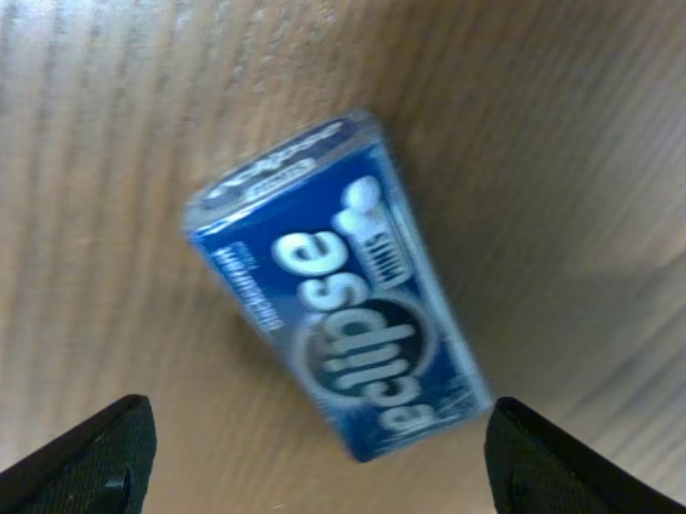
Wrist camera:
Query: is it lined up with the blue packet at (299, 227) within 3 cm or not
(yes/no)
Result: no
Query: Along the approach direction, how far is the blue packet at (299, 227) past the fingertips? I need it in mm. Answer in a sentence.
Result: In the gripper's forward direction, the gap from the tips to the blue packet at (299, 227) measures 6 mm.
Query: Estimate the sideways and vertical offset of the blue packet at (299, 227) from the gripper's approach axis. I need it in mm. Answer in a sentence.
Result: The alignment correction needed for the blue packet at (299, 227) in the tool frame is 2 mm left and 41 mm up.
